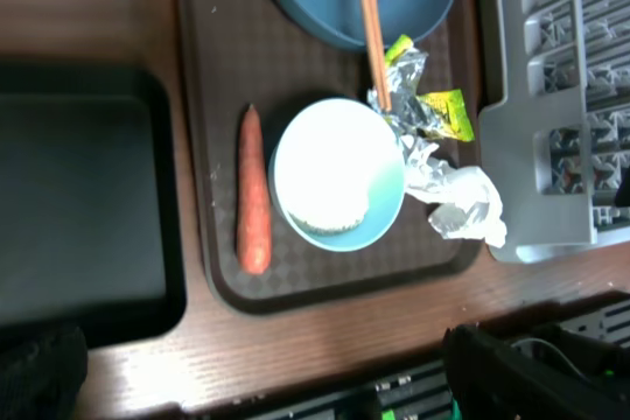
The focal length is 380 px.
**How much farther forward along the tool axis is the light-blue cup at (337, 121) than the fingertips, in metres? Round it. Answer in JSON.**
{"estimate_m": 0.25}

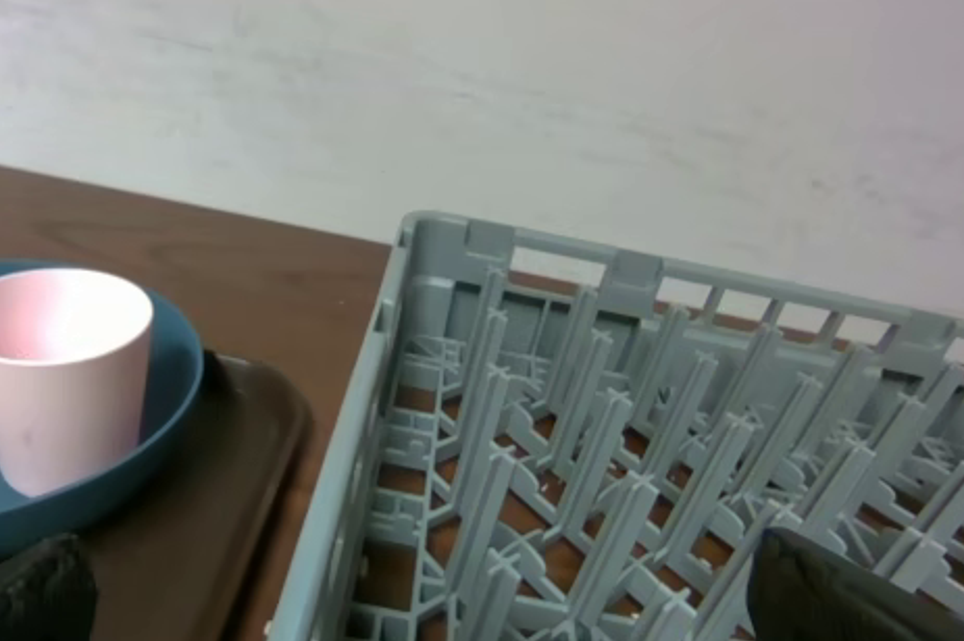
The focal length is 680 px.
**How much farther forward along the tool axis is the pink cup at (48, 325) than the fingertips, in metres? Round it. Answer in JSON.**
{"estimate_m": 0.21}

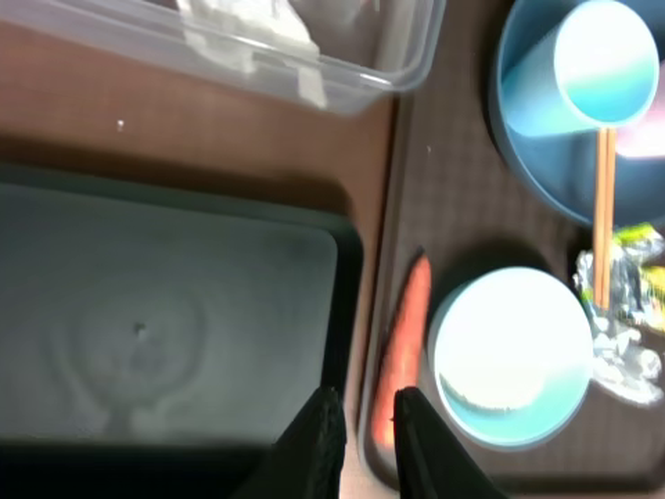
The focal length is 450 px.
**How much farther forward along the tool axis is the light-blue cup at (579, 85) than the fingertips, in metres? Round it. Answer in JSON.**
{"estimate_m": 0.26}

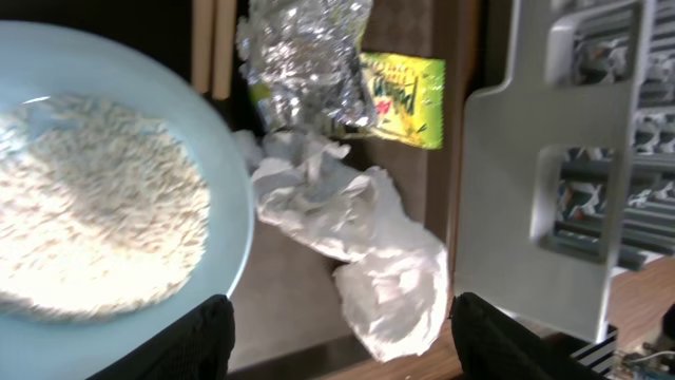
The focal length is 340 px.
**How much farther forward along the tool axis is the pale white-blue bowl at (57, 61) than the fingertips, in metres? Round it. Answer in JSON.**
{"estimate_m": 0.05}

